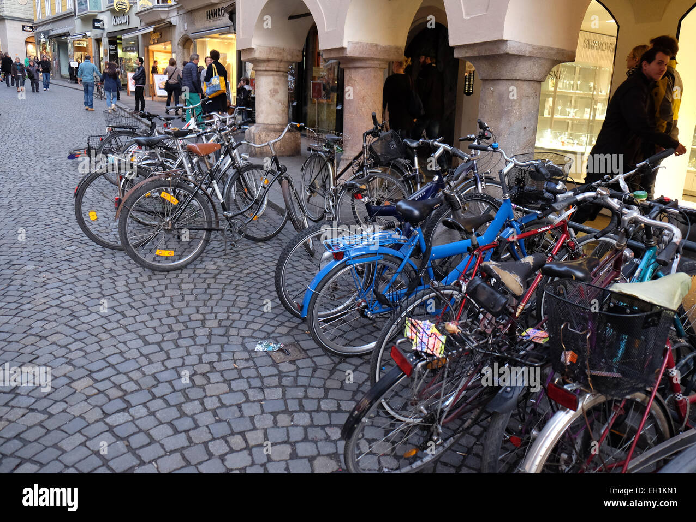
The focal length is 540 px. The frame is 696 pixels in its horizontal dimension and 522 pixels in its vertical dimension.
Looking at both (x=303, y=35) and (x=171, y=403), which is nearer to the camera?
(x=171, y=403)

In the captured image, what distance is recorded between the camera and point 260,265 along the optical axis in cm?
515

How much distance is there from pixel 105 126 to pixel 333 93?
648 centimetres

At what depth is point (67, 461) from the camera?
250 centimetres

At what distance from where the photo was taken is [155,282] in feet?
15.3

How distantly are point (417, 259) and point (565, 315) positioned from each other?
5.55 feet

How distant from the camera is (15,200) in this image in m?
7.11

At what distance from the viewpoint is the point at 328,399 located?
309 cm

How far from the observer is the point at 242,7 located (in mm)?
11422

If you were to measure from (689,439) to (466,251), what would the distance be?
5.85 ft

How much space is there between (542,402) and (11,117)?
1858 cm

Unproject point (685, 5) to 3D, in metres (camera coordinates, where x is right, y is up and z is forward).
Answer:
(4.31, 3.26, 6.93)

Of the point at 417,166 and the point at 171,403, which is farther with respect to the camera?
the point at 417,166

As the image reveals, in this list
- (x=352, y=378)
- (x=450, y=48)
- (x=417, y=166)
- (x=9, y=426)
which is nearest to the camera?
(x=9, y=426)

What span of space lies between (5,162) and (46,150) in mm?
1586

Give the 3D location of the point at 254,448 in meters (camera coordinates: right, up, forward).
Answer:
(-0.45, -0.91, 2.64)

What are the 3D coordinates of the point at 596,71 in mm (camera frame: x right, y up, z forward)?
(3955, 3012, 8658)

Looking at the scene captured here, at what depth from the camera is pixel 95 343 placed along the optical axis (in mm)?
3594

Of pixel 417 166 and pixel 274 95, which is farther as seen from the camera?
pixel 274 95

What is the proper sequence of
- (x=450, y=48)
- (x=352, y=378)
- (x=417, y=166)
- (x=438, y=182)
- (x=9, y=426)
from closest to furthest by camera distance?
(x=9, y=426)
(x=352, y=378)
(x=438, y=182)
(x=417, y=166)
(x=450, y=48)

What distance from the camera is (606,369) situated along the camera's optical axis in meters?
1.89

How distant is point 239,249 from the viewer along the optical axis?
5570 mm

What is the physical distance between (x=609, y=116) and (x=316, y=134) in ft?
10.7
